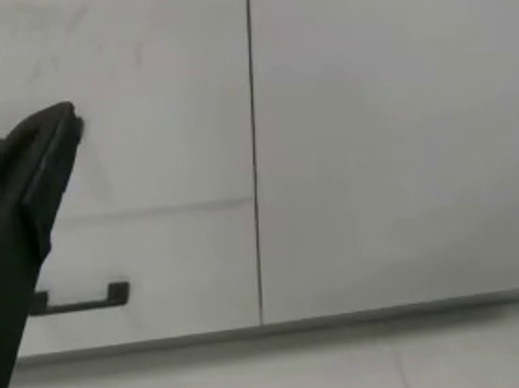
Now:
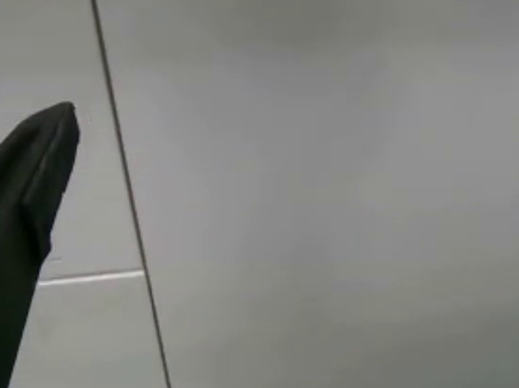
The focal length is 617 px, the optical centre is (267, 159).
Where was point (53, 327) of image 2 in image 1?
[150, 45]
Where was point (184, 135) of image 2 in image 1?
out of view
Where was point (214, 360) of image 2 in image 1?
[302, 108]
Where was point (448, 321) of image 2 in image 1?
out of view
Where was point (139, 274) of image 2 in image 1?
out of view
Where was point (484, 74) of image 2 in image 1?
out of view
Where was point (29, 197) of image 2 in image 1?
on the gripper
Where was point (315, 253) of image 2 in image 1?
out of view
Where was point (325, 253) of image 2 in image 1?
out of view
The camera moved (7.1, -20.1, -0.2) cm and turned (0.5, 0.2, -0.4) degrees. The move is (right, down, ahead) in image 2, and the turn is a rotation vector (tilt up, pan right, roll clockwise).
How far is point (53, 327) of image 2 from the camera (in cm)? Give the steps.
Match in image 1: (150, 45)
Lens distortion: small
With the camera's turn undone = (150, 45) rotated by (-0.5, -0.2, 0.4) degrees = (149, 50)
Disparity in y = 50 - 327 = -277 px
Pixels from centre = 50 - 159 = -109 px
Depth = (focal length * move down - pixels from centre * move ahead) / disparity = (617 * (-20.1) - (-109) * (-0.2)) / (-277) = (-12401.7 - 21.8) / (-277) = -12423.5 / (-277) = 44.9 cm
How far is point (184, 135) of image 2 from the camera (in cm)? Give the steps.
Match in image 1: out of view, so can't triangulate
Depth by eye ~ 35.1 cm
